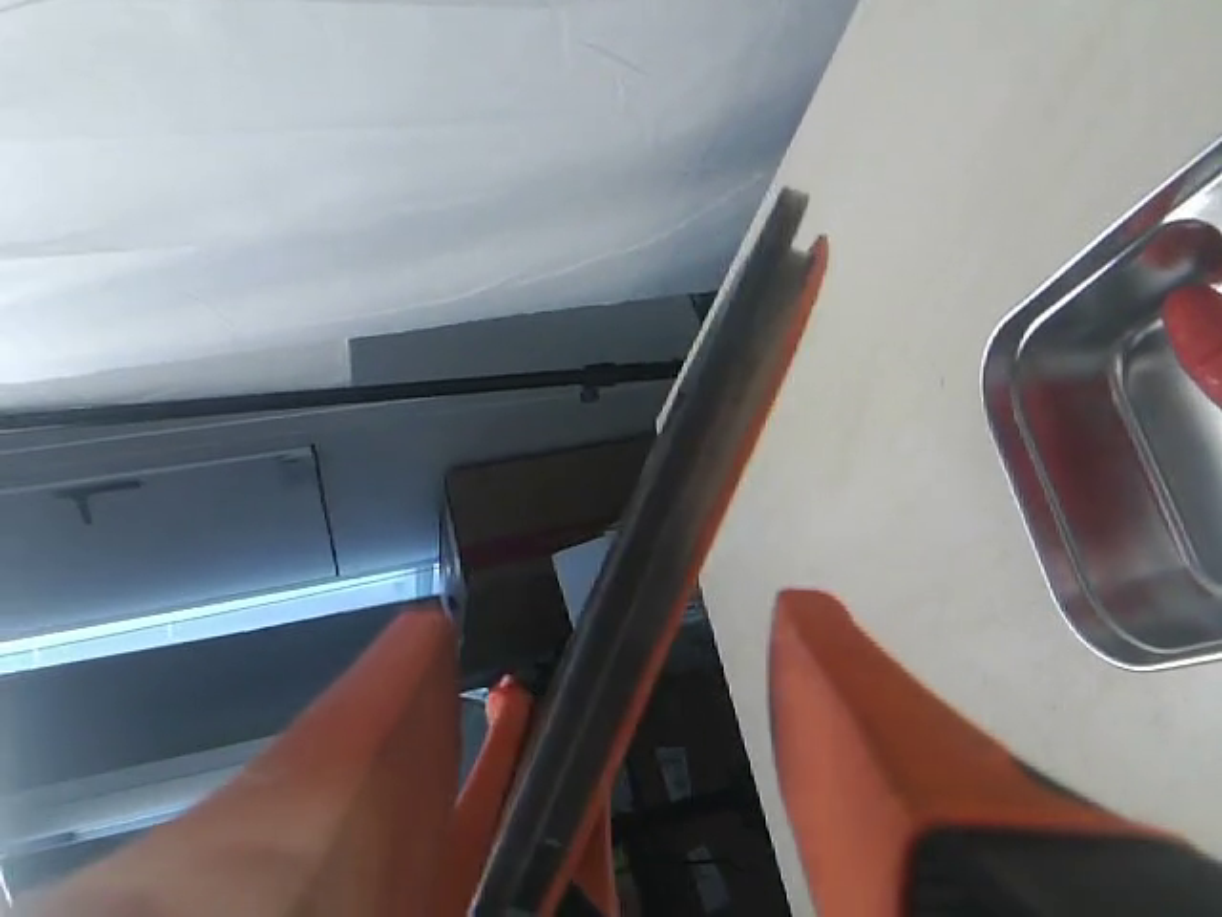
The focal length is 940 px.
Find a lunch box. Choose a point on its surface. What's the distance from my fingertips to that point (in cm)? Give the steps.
Where the fingertips would meet: at (620, 684), depth: about 12.0 cm
Lunch box: at (1070, 459), depth: about 40.6 cm
Forward = object depth - fingertip depth = 40.6 - 12.0 = 28.6 cm
Right of the fingertips: about 19.6 cm
Down from the fingertips: about -1.7 cm
Total distance = sqrt(forward^2 + right^2 + down^2) = sqrt(28.6^2 + 19.6^2 + (-1.7)^2) = 34.7 cm
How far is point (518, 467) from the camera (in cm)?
190.4
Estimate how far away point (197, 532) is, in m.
1.85
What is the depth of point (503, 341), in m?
0.95
